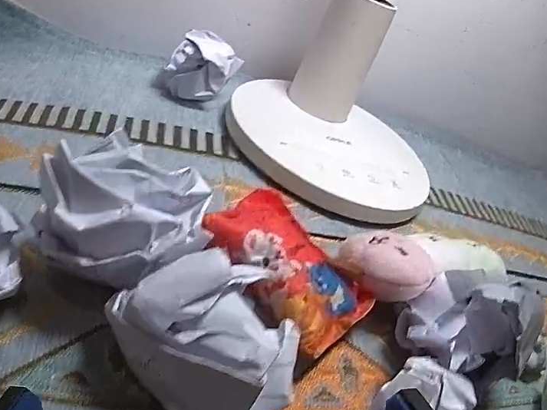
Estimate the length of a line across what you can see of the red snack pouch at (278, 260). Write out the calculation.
Real span ≈ 7.3 cm
Endpoints: (231, 208), (344, 333)
Span in pixels = √((344 - 231)² + (333 - 208)²) = 169 px
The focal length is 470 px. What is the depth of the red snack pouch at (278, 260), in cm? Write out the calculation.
Depth = focal length × real span / span in pixels = 470 × 7.3 / 169 = 20.3 cm
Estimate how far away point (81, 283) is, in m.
0.185
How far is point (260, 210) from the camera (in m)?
0.215
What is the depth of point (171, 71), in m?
0.301
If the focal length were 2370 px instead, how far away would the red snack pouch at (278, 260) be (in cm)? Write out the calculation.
Depth = focal length × real span / span in pixels = 2370 × 7.3 / 169 = 102.4 cm
